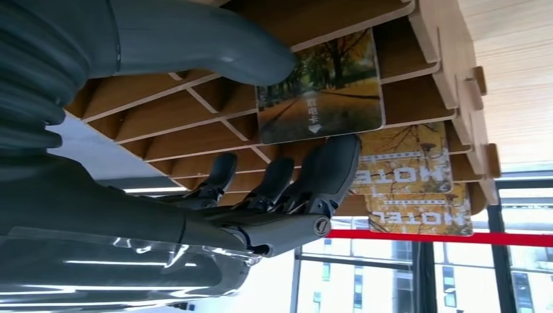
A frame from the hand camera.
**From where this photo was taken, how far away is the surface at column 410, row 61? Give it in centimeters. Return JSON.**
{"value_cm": 10.2}

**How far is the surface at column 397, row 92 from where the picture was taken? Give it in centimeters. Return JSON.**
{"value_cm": 12.7}

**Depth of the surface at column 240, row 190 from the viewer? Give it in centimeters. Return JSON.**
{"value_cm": 21.0}

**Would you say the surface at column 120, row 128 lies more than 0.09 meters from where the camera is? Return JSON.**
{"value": true}

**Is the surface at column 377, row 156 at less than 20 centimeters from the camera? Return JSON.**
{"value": true}

